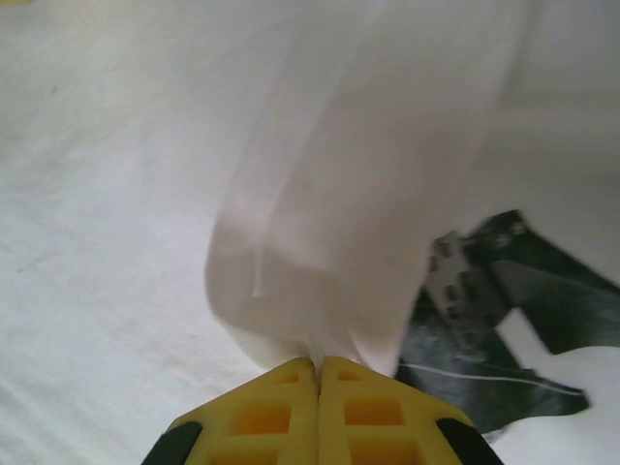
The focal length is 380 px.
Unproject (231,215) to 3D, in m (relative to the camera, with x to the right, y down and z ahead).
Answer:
(-0.022, -0.005, 0.104)

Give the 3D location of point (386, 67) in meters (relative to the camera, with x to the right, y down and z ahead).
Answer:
(0.018, -0.040, 0.091)

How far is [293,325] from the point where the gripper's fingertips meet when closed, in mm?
16

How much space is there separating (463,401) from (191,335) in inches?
3.47

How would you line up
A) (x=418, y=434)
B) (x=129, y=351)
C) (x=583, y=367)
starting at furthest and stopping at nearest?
(x=129, y=351)
(x=583, y=367)
(x=418, y=434)

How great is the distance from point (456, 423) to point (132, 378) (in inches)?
4.67

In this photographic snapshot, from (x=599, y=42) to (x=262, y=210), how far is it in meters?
0.09

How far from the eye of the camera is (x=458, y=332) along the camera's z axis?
107mm

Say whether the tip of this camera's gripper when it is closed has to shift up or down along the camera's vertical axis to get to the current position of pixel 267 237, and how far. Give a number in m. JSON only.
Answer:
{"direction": "up", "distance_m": 0.034}

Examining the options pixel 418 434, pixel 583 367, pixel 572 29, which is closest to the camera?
pixel 418 434

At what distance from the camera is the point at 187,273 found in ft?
0.39

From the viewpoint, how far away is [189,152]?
0.11 metres

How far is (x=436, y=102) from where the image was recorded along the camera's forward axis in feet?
0.30

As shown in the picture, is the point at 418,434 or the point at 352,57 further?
the point at 352,57

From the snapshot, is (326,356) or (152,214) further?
(152,214)

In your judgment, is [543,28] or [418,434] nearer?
[418,434]

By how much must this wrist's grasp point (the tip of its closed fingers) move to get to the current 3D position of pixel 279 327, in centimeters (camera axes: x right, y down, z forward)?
(-1.0, -0.9, 1.1)

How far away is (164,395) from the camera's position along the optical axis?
136 millimetres

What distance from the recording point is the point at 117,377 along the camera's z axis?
13.8cm

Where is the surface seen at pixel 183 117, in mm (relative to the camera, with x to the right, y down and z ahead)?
(-36, -32, 104)

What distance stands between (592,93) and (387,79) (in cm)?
4.6

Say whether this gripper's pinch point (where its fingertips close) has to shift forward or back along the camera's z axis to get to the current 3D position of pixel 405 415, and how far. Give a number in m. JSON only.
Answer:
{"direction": "back", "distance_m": 0.028}

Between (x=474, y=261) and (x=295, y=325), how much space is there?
2.00 inches

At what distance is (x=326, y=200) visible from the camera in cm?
9.7

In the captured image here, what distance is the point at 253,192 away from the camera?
101 mm

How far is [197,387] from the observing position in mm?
131

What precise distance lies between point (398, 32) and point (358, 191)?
0.126 ft
